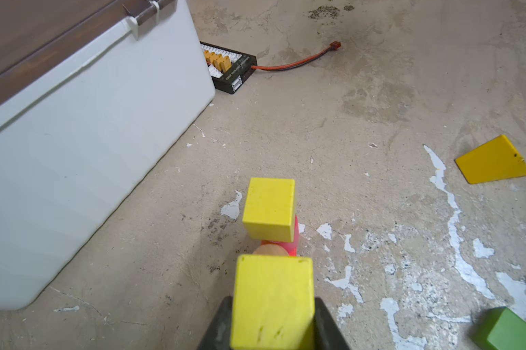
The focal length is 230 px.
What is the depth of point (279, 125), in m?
0.295
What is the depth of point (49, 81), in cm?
16.4
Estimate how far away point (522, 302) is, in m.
0.173
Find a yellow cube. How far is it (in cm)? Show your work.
Location: (274, 281)
Endpoints: (233, 301), (313, 305)
Apparent span = √((313 − 233)² + (305 − 301)²) = 80 px
Actual span ≈ 2.9 cm
Distance = focal length × actual span ÷ apparent span = 230 × 2.9 ÷ 80 = 8.3 cm
